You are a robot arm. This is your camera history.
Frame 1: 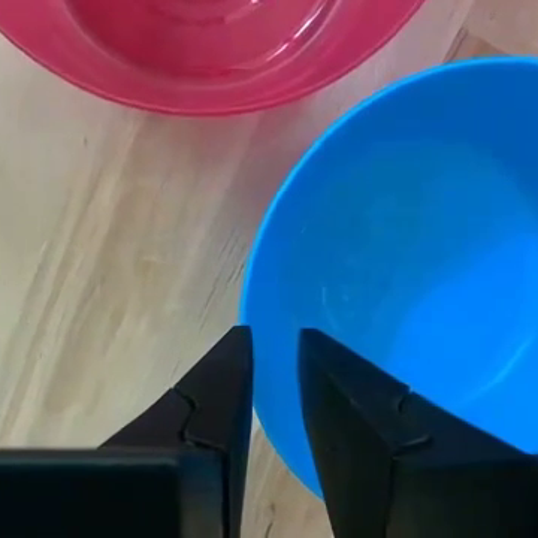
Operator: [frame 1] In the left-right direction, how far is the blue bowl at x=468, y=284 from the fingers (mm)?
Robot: right 67
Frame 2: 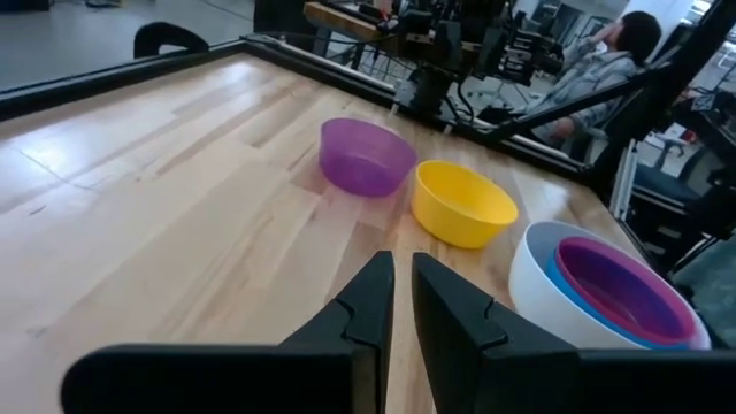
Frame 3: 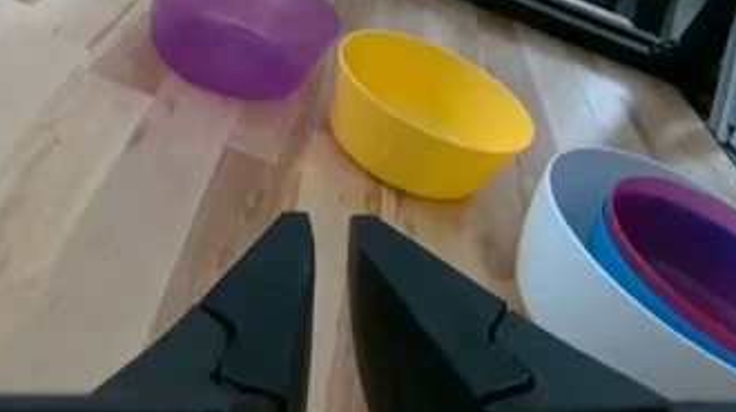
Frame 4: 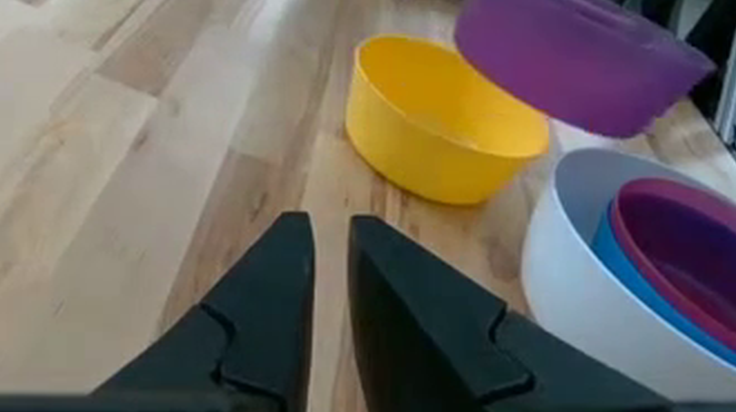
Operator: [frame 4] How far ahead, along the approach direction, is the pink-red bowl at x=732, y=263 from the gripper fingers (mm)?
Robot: 239
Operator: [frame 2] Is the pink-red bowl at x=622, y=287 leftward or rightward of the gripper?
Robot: right
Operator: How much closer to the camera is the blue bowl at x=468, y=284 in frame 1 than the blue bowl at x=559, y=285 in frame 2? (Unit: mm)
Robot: 156
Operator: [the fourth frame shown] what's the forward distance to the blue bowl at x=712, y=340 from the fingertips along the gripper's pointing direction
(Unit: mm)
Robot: 145
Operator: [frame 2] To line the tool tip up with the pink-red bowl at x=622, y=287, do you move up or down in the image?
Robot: down
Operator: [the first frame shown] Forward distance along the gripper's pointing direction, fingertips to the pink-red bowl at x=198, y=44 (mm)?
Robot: 68
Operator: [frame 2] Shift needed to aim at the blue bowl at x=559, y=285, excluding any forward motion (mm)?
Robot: right 149, down 112
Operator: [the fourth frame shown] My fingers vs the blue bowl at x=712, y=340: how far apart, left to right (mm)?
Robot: right 166
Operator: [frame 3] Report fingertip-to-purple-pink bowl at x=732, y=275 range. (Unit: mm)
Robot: 363
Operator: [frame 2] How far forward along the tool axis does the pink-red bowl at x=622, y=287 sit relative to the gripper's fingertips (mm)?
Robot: 231
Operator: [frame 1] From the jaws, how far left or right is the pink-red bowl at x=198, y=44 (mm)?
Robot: left 21
